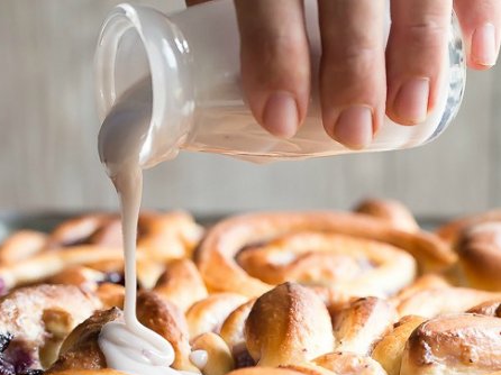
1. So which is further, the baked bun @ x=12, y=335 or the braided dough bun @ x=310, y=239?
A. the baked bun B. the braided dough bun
B. the braided dough bun
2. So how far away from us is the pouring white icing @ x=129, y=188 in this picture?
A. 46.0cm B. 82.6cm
A. 46.0cm
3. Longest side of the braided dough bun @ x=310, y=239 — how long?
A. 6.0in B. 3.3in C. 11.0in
B. 3.3in
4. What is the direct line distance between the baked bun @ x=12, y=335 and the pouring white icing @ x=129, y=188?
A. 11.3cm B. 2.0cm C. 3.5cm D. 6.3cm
D. 6.3cm
